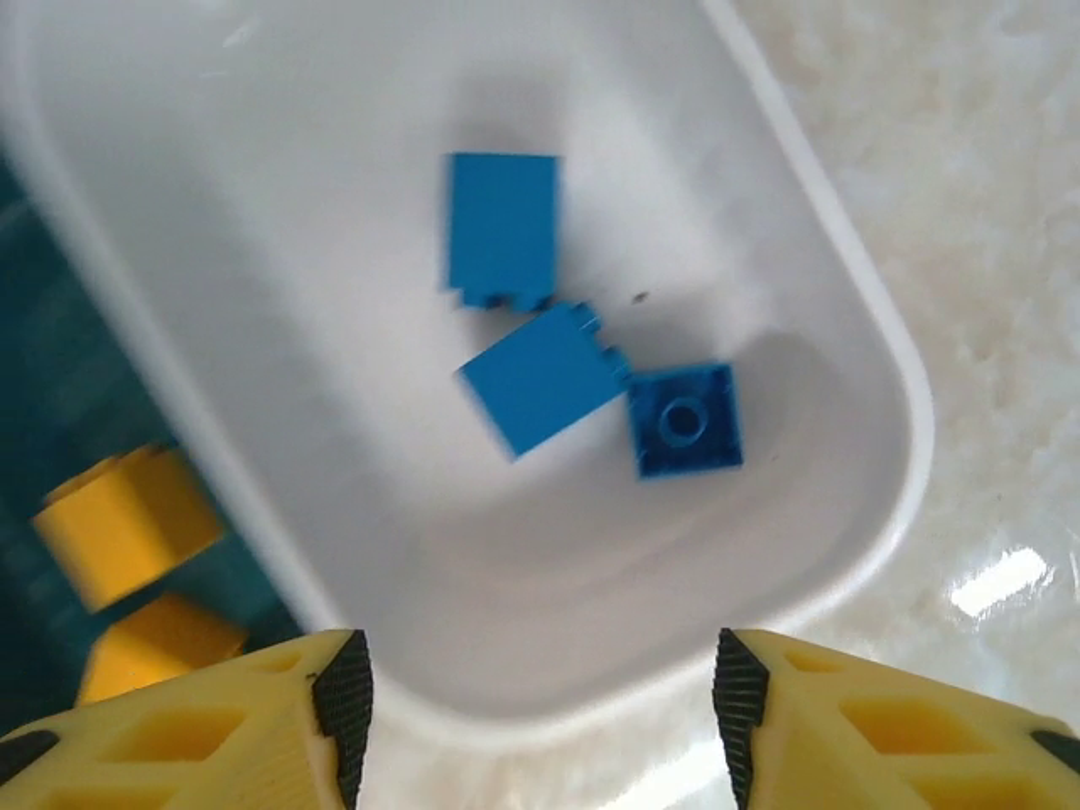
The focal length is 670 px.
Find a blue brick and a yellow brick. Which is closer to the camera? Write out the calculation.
Blue brick: at (503, 194), depth ≈ 18.7 cm
Yellow brick: at (125, 522), depth ≈ 22.4 cm
Compare the depths: 18.7 < 22.4
Closer: blue brick
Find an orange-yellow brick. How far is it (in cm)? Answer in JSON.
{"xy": [166, 640], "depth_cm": 23.9}
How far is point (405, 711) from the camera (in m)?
0.176
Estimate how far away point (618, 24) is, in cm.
20.3
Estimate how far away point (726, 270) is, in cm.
21.1
